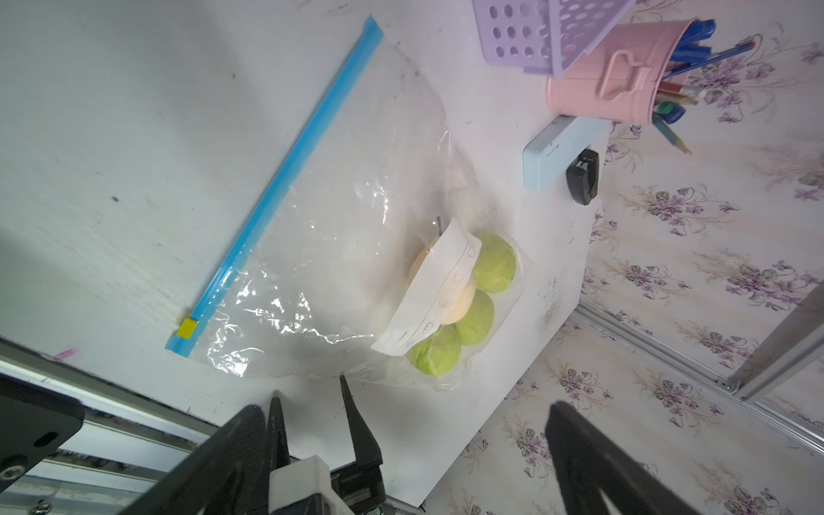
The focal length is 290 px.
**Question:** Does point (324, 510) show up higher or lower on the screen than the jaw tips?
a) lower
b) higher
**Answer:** a)

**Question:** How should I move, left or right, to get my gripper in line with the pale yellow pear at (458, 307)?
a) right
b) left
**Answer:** a)

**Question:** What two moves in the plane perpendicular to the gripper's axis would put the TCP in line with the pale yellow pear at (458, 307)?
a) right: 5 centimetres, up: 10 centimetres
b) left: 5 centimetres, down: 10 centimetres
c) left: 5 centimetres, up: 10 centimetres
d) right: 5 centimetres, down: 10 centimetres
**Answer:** d)

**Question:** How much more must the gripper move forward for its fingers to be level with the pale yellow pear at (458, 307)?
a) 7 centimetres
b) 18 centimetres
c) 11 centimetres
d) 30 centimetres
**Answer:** b)

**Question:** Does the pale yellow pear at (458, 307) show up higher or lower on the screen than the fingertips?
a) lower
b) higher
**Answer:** b)

